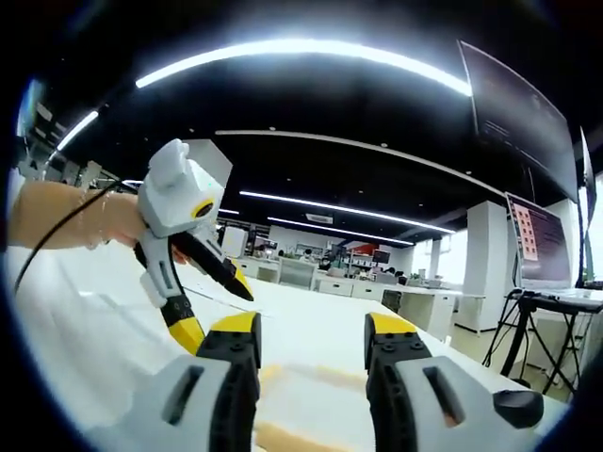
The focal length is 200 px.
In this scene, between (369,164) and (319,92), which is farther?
(369,164)

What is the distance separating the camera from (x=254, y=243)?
4769mm

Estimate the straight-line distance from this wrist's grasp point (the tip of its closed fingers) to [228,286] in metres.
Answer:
0.16

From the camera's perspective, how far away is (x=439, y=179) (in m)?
2.91

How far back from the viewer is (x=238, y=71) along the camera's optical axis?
1.58 metres

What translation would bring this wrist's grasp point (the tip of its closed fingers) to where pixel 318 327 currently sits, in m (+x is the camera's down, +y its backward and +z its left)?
(0.190, -0.329, -0.004)

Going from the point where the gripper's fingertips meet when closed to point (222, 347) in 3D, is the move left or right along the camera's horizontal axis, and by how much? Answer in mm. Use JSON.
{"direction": "left", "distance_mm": 50}

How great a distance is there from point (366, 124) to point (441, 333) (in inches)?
121.19

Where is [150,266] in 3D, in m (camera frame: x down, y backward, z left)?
(0.032, -0.127, 0.141)

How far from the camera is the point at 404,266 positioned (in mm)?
4948

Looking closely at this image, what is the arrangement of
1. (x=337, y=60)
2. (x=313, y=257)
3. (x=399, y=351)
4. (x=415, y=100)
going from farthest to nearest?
(x=313, y=257)
(x=415, y=100)
(x=337, y=60)
(x=399, y=351)

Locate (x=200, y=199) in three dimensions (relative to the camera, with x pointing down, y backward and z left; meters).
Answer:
(-0.027, -0.156, 0.101)

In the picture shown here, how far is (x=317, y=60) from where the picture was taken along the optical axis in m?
1.42

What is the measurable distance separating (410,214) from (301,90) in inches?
158.02

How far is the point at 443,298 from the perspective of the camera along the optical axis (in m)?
2.21

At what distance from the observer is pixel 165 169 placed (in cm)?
13.1

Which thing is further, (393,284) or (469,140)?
(393,284)

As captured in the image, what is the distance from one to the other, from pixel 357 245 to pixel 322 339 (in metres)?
4.70

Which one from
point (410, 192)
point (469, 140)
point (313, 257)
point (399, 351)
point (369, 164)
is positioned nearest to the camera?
point (399, 351)

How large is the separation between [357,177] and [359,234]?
179.8 cm

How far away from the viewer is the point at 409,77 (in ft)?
4.45

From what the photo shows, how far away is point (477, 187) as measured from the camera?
270.0 centimetres

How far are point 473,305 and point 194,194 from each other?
4299mm

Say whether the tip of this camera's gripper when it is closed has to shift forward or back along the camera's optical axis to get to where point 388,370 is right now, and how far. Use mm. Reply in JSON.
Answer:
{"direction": "back", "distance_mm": 73}

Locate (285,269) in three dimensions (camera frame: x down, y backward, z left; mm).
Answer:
(466, -2258, 311)

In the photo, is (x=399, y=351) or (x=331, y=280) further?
(x=331, y=280)

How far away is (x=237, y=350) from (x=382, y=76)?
7.293 feet
